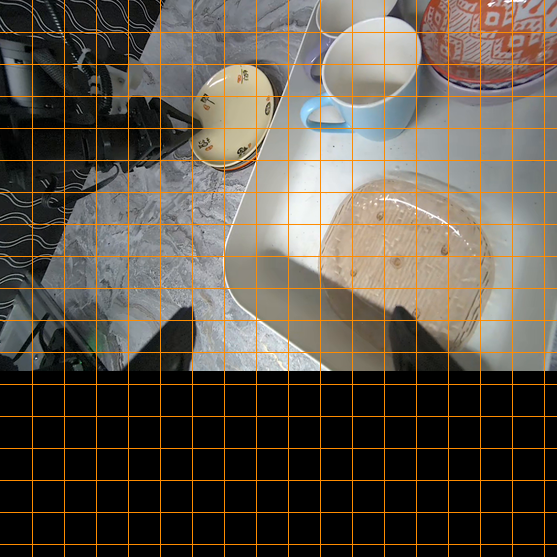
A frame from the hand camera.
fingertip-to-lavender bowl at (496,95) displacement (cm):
17.0 to the right, 4.6 up, 15.1 forward
